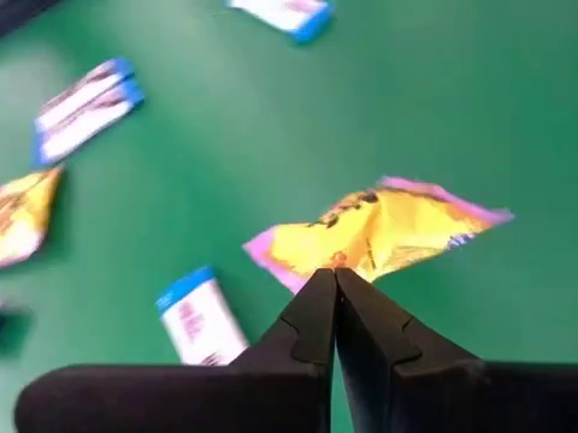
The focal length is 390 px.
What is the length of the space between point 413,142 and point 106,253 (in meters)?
0.197

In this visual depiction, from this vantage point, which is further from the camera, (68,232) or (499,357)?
(68,232)

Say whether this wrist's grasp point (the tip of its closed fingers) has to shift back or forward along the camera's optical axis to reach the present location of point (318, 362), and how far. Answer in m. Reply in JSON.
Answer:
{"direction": "back", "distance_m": 0.052}

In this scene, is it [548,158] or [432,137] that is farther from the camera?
[432,137]

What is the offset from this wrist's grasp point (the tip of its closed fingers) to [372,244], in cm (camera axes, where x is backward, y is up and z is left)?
(-3.8, 0.9, -1.8)

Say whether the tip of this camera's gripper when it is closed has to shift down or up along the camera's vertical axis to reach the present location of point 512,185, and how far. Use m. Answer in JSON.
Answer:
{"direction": "up", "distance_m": 0.035}

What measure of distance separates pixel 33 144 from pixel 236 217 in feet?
0.687

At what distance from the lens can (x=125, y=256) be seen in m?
0.241

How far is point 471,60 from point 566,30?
52 mm

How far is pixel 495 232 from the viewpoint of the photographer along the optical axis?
17.8 cm

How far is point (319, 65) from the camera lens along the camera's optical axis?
25.7 cm

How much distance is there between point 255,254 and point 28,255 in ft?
0.530

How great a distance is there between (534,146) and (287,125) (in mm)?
137

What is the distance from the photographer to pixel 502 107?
20.3 cm

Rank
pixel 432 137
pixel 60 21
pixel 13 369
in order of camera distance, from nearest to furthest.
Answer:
pixel 432 137 < pixel 13 369 < pixel 60 21

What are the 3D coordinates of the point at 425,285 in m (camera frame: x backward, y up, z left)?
(-0.178, -0.032, -0.063)

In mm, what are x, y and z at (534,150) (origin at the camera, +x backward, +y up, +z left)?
(-188, 32, -121)

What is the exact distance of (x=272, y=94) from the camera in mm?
260

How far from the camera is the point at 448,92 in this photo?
0.714ft

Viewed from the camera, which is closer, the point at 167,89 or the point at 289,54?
the point at 289,54

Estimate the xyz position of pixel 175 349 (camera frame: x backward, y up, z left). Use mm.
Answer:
(-205, -70, 59)

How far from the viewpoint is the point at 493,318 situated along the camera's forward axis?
0.163m

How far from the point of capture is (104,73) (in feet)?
1.050

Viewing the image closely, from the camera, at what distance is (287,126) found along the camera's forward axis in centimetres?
24.4

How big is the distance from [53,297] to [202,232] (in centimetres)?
10.6

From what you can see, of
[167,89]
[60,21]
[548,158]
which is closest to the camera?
[548,158]

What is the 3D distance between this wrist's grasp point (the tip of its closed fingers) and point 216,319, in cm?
10.5
